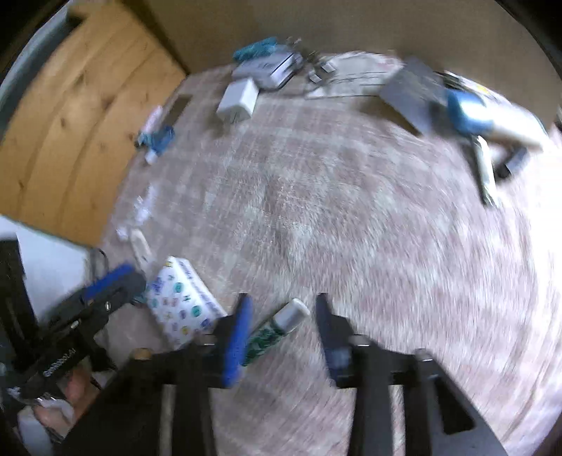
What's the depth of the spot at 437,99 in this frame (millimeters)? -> 128mm.
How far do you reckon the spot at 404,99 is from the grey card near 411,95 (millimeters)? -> 12mm.
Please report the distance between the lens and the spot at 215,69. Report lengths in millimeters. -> 257mm.
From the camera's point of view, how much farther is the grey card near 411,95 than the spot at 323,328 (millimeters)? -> 34mm.
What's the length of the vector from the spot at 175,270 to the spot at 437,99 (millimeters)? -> 286mm.
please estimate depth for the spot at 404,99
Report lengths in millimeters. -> 133mm.
